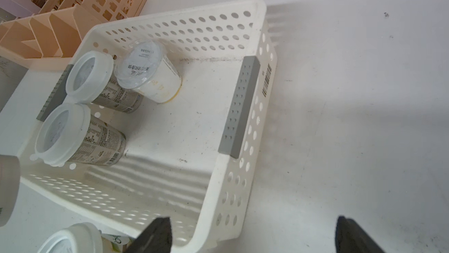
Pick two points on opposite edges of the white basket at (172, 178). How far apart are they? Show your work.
Actual size ≈ 21.7 cm
Opposite edges: (115, 228), (214, 4)
Size in pixels = √((214 − 115)² + (228 − 4)²) = 245 px
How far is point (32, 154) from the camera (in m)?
0.289
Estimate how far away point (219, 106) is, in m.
0.292
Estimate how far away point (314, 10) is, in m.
0.302
